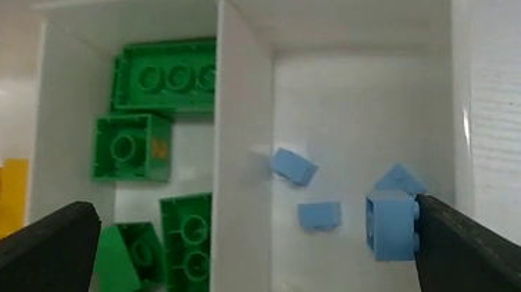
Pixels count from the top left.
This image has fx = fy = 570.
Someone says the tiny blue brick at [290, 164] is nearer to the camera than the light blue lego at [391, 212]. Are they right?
no
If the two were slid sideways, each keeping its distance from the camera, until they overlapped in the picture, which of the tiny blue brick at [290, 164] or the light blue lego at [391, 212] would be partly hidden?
the tiny blue brick
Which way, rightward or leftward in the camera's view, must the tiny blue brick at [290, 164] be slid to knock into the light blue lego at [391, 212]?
rightward
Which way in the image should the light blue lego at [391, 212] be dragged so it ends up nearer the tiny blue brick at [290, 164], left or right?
left
